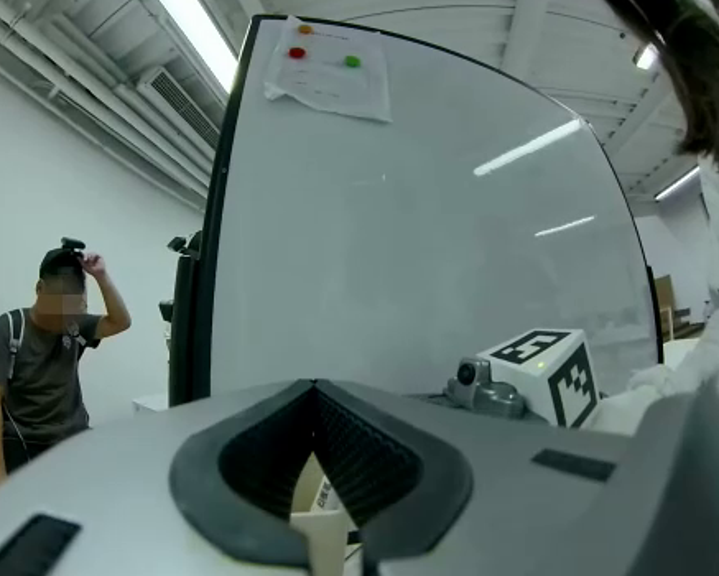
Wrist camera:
quick q: the point at (328, 60) under 60 cm from the cam?
1. No
2. Yes
2
ok so the point at (280, 195) and the point at (89, 186), which one is further away from the camera in this shot
1. the point at (89, 186)
2. the point at (280, 195)
1
How far does the camera sit from the point at (285, 106)?
1. 60.1 cm
2. 114.5 cm
3. 16.5 cm
4. 31.5 cm
4
How far from the camera would you say the point at (145, 313) is?
1. 293.1 cm
2. 162.1 cm
2
